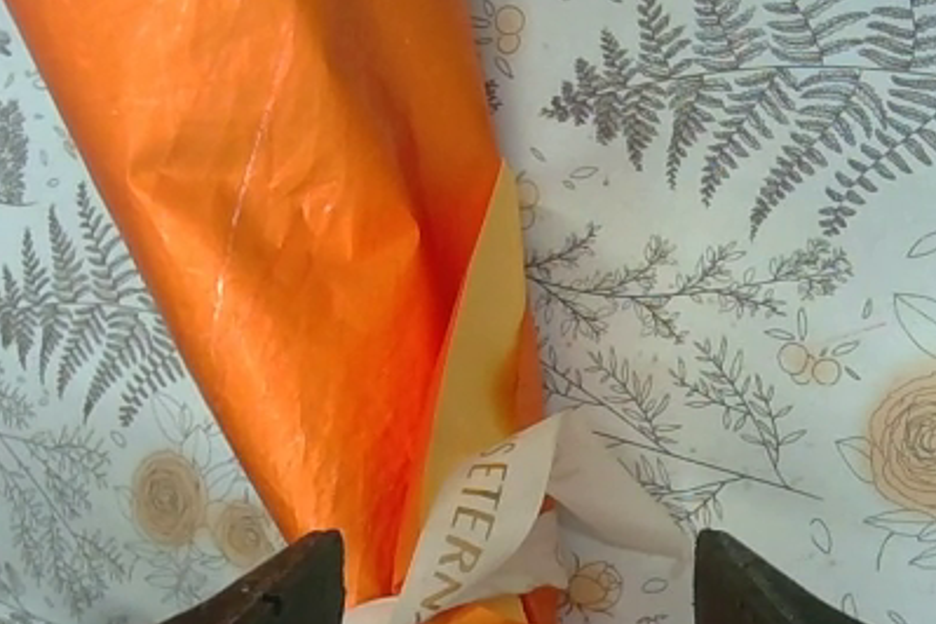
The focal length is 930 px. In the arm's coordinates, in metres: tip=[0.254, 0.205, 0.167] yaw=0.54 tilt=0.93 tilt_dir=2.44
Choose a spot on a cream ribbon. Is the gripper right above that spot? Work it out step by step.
Cream ribbon: at (489, 543)
Spot straight below the gripper: (715, 493)
Error right in the picture ≈ -0.025 m
Error up in the picture ≈ -0.004 m
Picture right, in the arm's axes = (cos(yaw), sin(yaw)) = (cos(0.54), sin(0.54)) = (0.858, 0.514)
Picture up, in the arm's axes = (-sin(yaw), cos(yaw)) = (-0.514, 0.858)
Move = error right × picture right + error up × picture up = -0.025 × (0.858, 0.514) + (-0.004) × (-0.514, 0.858) = (-0.019, -0.016) m
New position = tip + move = (0.254, 0.205) + (-0.019, -0.016) = (0.235, 0.189) m
Length of the move = √((-0.019)² + (-0.016)²) = 0.025 m
Lined up (within 0.02 m)? 0.025 ≥ 0.02, so no
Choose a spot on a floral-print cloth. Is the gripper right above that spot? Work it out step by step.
Floral-print cloth: at (901, 266)
Spot straight below the gripper: (715, 493)
Error right in the picture ≈ 0.055 m
Error up in the picture ≈ 0.068 m
Picture right, in the arm's axes = (cos(yaw), sin(yaw)) = (cos(0.54), sin(0.54)) = (0.858, 0.514)
Picture up, in the arm's axes = (-sin(yaw), cos(yaw)) = (-0.514, 0.858)
Move = error right × picture right + error up × picture up = 0.055 × (0.858, 0.514) + 0.068 × (-0.514, 0.858) = (0.012, 0.087) m
New position = tip + move = (0.254, 0.205) + (0.012, 0.087) = (0.266, 0.292) m
Length of the move = √(0.012² + 0.087²) = 0.088 m
Lined up (within 0.02 m)? 0.088 ≥ 0.02, so no
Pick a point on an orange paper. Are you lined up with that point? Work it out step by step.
Orange paper: at (245, 26)
Spot straight below the gripper: (715, 493)
Error right in the picture ≈ -0.090 m
Error up in the picture ≈ 0.117 m
Picture right, in the arm's axes = (cos(yaw), sin(yaw)) = (cos(0.54), sin(0.54)) = (0.858, 0.514)
Picture up, in the arm's axes = (-sin(yaw), cos(yaw)) = (-0.514, 0.858)
Move = error right × picture right + error up × picture up = -0.090 × (0.858, 0.514) + 0.117 × (-0.514, 0.858) = (-0.137, 0.054) m
New position = tip + move = (0.254, 0.205) + (-0.137, 0.054) = (0.117, 0.259) m
Length of the move = √((-0.137)² + 0.054²) = 0.147 m
Lined up (within 0.02 m)? 0.147 ≥ 0.02, so no
